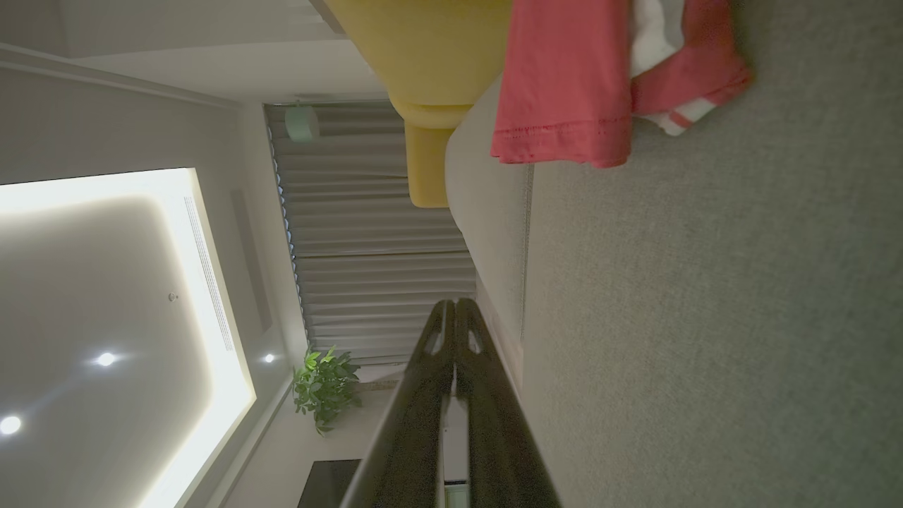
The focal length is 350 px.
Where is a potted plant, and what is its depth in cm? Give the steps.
Location: (324, 382)
Edges: (304, 360), (344, 409)
Apparent span = sqrt((344 - 304)^2 + (409 - 360)^2) = 63 px
Physical span ≈ 65.7 cm
Distance = focal length * physical span / apparent span = 350 * 65.7 / 63 = 365.0 cm
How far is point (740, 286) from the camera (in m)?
0.129
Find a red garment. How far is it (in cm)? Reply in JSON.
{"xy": [568, 101], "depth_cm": 18.0}
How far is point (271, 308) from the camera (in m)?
3.889
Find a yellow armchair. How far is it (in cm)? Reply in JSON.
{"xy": [427, 41], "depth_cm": 60.2}
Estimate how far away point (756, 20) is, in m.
0.115
